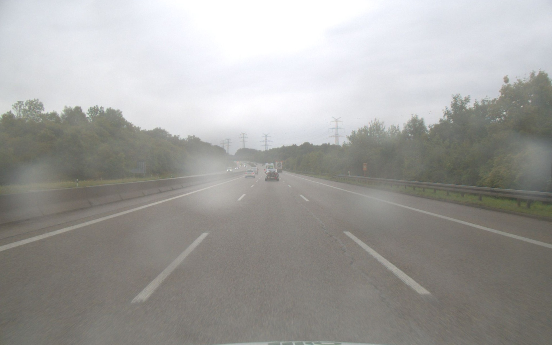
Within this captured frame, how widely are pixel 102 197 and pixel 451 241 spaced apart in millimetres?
15549

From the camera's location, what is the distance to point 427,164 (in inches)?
1554

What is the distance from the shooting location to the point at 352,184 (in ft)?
167

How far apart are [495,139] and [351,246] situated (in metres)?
23.0

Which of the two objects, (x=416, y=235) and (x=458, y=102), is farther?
(x=458, y=102)

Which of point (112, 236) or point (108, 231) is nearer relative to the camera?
point (112, 236)

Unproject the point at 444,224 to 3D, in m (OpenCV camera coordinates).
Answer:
(4.72, 1.51, 13.38)

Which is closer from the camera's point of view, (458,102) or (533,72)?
(533,72)

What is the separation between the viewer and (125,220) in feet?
46.6

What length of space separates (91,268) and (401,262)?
5.05 meters

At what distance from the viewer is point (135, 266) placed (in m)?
7.45

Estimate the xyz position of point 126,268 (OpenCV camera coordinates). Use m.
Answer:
(-2.41, 1.48, 7.30)

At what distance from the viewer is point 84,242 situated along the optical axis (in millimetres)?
9785

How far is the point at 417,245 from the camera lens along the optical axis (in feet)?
31.6

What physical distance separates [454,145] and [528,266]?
36.4 meters

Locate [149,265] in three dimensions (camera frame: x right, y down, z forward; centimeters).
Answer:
(-213, 147, 751)

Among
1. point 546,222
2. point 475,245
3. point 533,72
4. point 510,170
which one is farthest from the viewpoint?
point 533,72

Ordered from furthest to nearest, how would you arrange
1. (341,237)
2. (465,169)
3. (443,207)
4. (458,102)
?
(458,102), (465,169), (443,207), (341,237)

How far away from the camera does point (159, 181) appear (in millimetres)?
31248

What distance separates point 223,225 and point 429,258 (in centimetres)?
652

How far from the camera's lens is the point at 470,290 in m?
6.04

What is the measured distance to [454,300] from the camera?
5.59 meters

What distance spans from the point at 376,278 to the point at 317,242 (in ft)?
11.3
